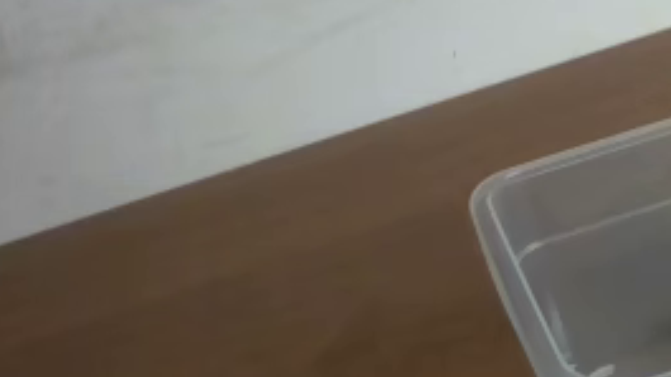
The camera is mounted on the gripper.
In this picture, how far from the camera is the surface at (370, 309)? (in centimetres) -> Its depth is about 42.8 centimetres.
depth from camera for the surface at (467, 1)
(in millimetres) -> Estimated at 604 millimetres.
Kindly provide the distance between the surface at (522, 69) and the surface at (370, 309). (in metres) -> About 0.285 metres, straight-line.
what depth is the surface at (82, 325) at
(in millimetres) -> Maybe 503 millimetres.
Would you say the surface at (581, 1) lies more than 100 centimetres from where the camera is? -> no
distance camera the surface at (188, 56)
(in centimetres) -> About 60.0 centimetres from the camera.
